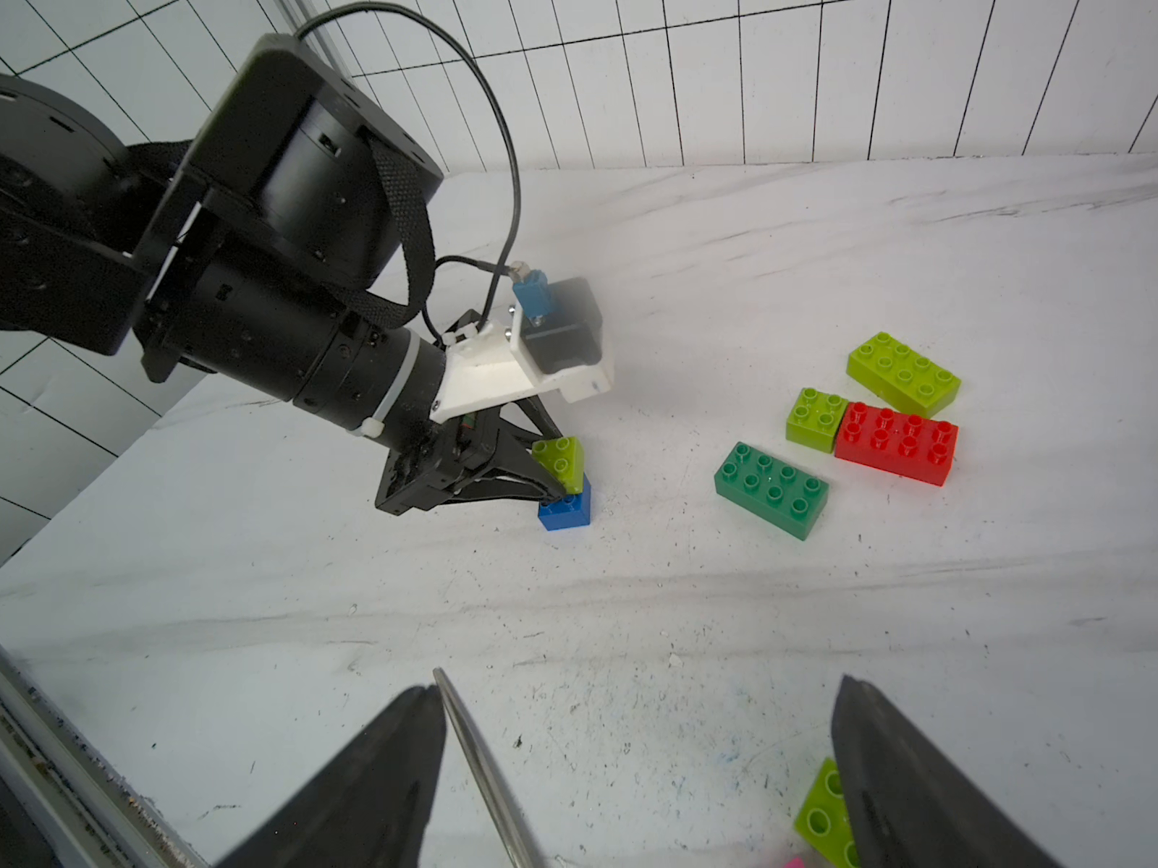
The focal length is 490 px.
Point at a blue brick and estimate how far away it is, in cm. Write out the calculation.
Location: (569, 513)
Edge pixels: (546, 527), (592, 495)
Apparent size = √((592 - 546)² + (527 - 495)²) = 56 px
True size ≈ 3.8 cm
Depth = focal length × true size / apparent size = 490 × 3.8 / 56 = 33.2 cm
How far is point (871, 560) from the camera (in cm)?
28.4
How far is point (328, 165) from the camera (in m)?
0.183
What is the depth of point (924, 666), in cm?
24.7
